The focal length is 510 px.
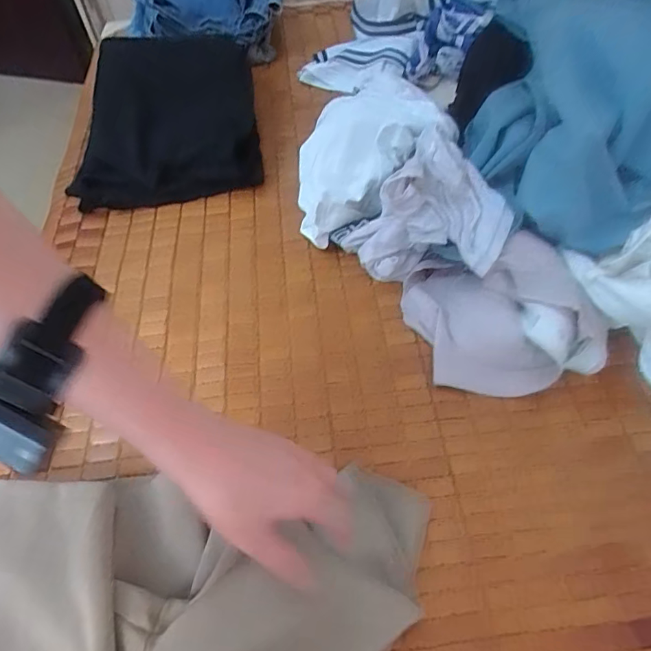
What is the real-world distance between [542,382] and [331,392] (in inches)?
7.89

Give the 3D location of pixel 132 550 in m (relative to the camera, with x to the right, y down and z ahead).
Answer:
(-0.156, 0.182, 0.410)

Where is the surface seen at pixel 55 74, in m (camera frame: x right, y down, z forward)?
(-1.070, -0.994, 2.013)

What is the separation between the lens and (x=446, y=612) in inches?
15.25

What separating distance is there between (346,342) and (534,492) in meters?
0.226

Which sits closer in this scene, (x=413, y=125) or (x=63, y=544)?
(x=63, y=544)

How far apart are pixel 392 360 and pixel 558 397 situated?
6.38 inches

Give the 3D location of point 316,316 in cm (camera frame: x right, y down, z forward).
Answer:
(-1.0, -1.0, 56.8)

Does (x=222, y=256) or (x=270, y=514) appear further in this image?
(x=222, y=256)

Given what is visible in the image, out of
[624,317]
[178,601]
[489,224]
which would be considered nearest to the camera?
[178,601]

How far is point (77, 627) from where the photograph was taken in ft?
1.265

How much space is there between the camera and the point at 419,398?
1.620 feet

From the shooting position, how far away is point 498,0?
0.779 metres

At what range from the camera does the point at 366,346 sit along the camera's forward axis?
1.741 feet

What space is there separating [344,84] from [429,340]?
0.502 metres

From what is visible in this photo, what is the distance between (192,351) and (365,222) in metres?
0.248

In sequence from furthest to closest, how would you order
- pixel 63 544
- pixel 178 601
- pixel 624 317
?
pixel 624 317, pixel 63 544, pixel 178 601

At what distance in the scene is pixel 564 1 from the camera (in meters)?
0.660

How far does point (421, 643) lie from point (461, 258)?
354mm

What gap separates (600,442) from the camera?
0.466 metres

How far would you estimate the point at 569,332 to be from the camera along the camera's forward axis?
0.483m

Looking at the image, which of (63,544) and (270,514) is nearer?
(270,514)

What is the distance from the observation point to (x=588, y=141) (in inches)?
19.41
